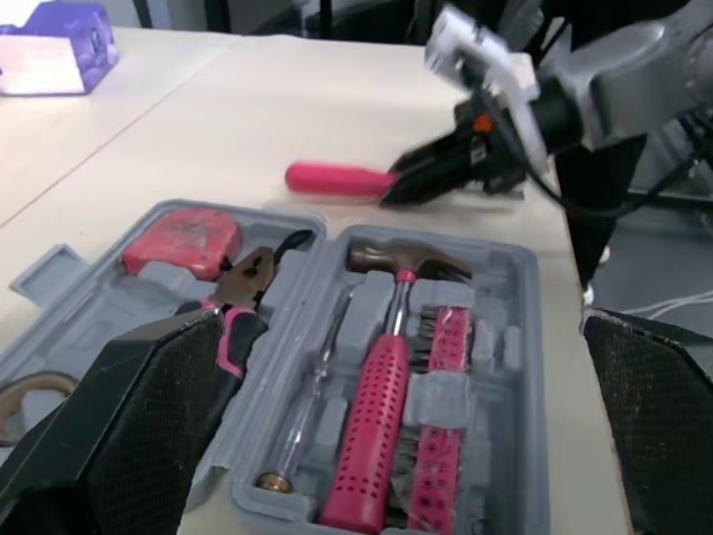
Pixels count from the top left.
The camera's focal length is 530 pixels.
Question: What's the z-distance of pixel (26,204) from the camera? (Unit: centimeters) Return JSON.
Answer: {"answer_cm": 39.1}

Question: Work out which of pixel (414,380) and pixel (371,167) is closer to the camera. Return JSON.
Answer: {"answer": "pixel (414,380)"}

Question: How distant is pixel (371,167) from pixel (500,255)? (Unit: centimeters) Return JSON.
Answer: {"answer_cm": 15.6}

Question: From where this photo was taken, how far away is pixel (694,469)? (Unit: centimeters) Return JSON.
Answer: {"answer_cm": 6.9}

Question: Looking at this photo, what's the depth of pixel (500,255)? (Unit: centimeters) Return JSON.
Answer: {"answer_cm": 32.7}

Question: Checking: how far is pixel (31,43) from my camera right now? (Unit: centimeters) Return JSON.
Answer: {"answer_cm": 52.9}

